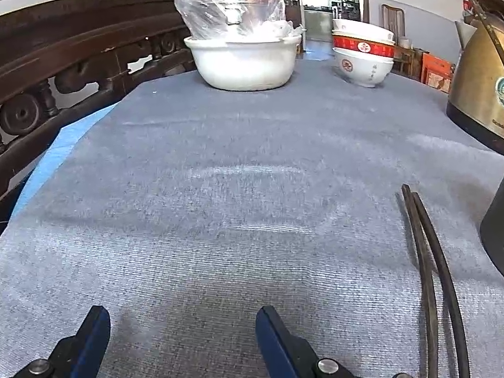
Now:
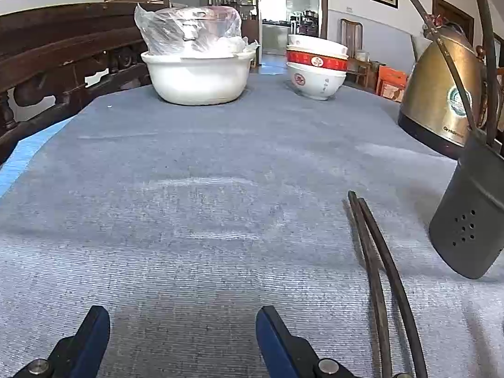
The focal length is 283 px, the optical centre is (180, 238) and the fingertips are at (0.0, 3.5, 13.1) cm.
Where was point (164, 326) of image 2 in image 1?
[210, 323]
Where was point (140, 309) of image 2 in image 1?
[186, 304]
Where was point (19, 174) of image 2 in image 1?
[62, 161]
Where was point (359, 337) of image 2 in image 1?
[408, 343]
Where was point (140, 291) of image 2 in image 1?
[187, 284]
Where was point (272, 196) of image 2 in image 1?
[324, 187]
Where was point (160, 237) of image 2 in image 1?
[208, 228]
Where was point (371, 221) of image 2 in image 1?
[425, 218]
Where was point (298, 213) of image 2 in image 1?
[351, 206]
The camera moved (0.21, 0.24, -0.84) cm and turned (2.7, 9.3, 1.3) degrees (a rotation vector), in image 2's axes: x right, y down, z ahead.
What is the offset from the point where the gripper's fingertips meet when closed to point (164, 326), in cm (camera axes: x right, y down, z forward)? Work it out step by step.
In image 1: (210, 323)
Lens distortion: small
Corrected for the turn = (210, 323) rotated by (-2.7, -9.3, -1.3) degrees = (166, 337)
Parallax in y = 337 - 326 = 11 px
Pixels from centre = 337 - 238 = 99 px
Depth = (focal length * move down - pixels from centre * move ahead) / parallax = (283 * 0.24 - 99 * (-0.84)) / 11 = (67.92 - (-83.16)) / 11 = 151.08 / 11 = 13.7 cm
Right of the camera = (x - centre x) * depth / focal length = (164 - 180) * 13.7 / 283 = -0.8 cm
Down from the camera = (y - centre y) * depth / focal length = (326 - 238) * 13.7 / 283 = 4.3 cm
From the fingertips = (right, down, depth) - fingertips = (-0.8, 4.3, 13.7) - (0.0, 3.5, 13.1) = (-0.8, 0.8, 0.6) cm
Would closing now pinch that exact spot? maybe
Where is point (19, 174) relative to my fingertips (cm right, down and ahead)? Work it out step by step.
In image 1: (62, 161)
Lens distortion: too large to triangulate
Depth ≈ 27.2 cm
Right of the camera ≈ -17.8 cm
Down from the camera ≈ -7.1 cm
From the fingertips = (right, down, depth) - fingertips = (-17.8, -7.1, 27.2) - (0.0, 3.5, 13.1) = (-17.8, -10.6, 14.1) cm
Would closing now pinch that exact spot? no
